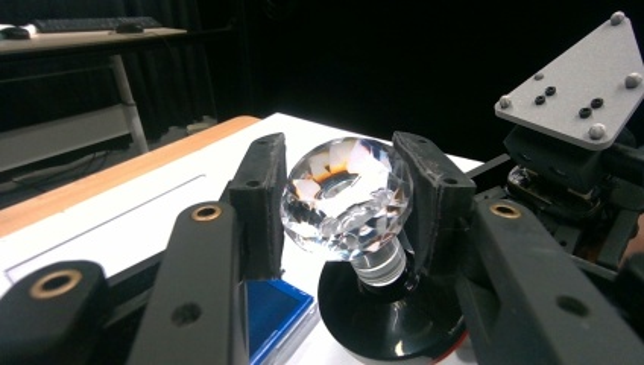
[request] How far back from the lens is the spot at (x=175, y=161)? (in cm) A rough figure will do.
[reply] 50
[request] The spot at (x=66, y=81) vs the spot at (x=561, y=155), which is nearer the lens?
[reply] spot at (x=561, y=155)
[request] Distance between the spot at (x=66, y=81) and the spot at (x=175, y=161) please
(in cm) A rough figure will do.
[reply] 137
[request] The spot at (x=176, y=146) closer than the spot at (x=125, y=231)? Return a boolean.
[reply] false
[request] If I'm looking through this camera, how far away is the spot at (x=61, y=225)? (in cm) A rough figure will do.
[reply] 36
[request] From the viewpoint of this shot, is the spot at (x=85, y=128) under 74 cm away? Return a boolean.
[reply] false
